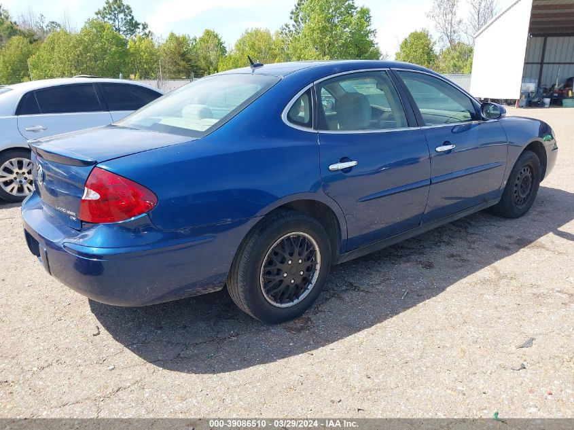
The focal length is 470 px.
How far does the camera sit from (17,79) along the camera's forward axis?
1924 inches

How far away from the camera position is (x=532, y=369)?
8.29 feet

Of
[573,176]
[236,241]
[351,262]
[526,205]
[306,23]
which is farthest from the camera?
[306,23]

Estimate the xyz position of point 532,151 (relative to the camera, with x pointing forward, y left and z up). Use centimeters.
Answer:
(501, -263, 68)

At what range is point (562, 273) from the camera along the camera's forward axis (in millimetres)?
3695

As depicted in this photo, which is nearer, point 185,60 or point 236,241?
point 236,241

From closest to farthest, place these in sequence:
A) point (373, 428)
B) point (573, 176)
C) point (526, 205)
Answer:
point (373, 428)
point (526, 205)
point (573, 176)

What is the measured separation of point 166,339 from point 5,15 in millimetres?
96311

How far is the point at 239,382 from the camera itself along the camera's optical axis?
8.17 feet

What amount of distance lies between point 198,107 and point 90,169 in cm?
101

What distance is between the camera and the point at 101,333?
9.80 ft

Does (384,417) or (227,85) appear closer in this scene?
(384,417)

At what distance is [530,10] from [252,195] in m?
26.6

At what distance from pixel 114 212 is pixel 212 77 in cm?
175

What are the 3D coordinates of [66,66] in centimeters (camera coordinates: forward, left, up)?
(3794, 1786, 1202)

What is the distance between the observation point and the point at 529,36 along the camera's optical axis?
32.6 metres

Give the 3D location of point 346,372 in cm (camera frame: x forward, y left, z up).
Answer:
(254, -32, -86)

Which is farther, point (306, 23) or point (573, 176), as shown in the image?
point (306, 23)

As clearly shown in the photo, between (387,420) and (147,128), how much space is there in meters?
2.31

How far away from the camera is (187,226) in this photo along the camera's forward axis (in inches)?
97.9

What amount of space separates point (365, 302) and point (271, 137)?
1354mm

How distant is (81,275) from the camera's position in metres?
2.46

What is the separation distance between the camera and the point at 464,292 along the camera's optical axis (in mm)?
3406
